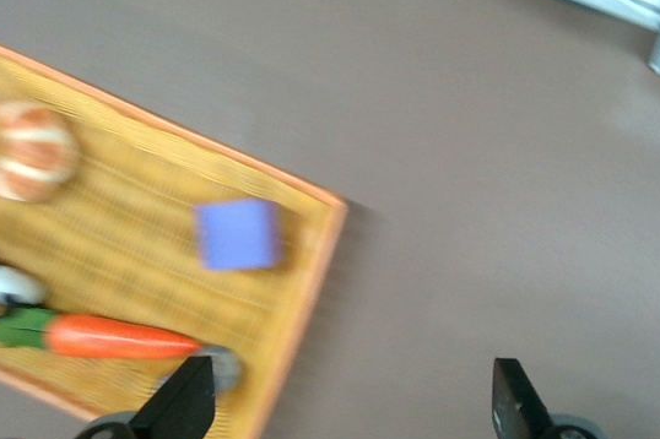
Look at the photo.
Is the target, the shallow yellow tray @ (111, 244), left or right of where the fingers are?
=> Left
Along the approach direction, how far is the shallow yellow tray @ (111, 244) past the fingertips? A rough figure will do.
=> Around 13 inches
